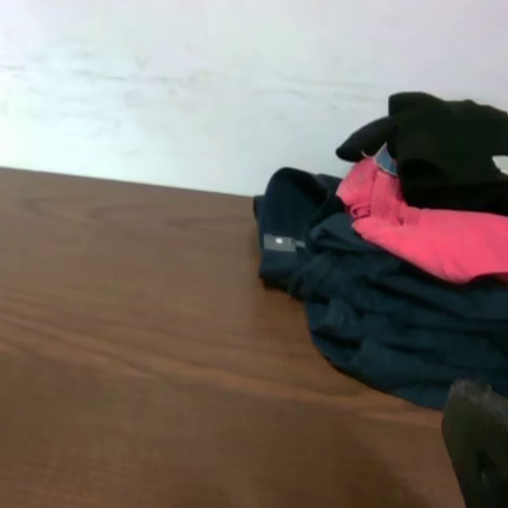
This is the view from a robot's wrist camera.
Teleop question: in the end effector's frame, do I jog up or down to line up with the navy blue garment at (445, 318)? Go down.
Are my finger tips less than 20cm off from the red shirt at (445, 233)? No
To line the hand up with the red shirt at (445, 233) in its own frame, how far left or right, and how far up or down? You'd move 16.9cm right and 5.6cm down.
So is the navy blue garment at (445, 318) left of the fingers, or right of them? The navy blue garment at (445, 318)? right.
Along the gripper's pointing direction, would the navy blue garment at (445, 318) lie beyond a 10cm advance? Yes
